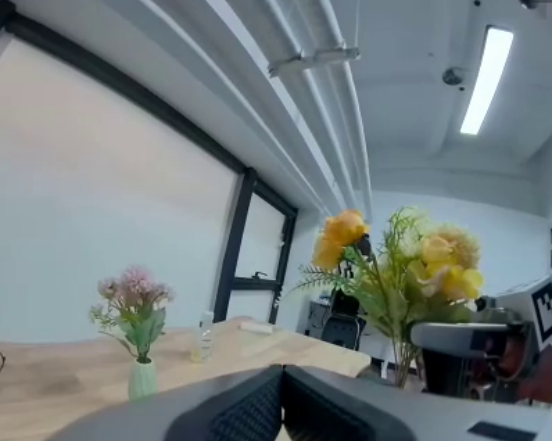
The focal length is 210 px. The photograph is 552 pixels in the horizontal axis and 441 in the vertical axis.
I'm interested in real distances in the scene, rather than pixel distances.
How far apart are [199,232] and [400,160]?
3.220 metres

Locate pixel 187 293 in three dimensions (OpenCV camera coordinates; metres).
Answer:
(-0.577, 0.459, 1.242)

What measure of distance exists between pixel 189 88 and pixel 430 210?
3187 millimetres

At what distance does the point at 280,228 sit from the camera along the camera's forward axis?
2.247 m

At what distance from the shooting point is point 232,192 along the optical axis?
5.198 feet

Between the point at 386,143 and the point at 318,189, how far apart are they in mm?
1896

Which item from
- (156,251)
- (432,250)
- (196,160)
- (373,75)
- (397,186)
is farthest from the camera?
(397,186)

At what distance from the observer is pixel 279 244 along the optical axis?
7.338 ft

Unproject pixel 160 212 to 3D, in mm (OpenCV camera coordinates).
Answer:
(-636, -59, 1084)

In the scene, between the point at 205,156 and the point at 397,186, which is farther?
the point at 397,186

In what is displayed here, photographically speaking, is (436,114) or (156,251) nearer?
(156,251)

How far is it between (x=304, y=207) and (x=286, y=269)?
0.707 metres

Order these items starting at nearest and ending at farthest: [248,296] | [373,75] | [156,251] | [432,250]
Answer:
[432,250]
[156,251]
[248,296]
[373,75]

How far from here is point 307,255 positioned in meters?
2.196

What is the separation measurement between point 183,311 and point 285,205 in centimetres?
138.3

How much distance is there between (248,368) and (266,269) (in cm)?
147.4

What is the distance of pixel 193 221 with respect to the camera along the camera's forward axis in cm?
128.6

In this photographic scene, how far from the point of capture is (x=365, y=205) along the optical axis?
2381 mm

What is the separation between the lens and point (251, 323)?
970 millimetres

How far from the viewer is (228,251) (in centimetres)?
148.7

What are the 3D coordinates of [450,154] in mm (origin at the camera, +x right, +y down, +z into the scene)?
(2661, -1132, 2720)

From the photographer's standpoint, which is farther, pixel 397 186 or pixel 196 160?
pixel 397 186

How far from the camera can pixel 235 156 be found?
1.491 meters
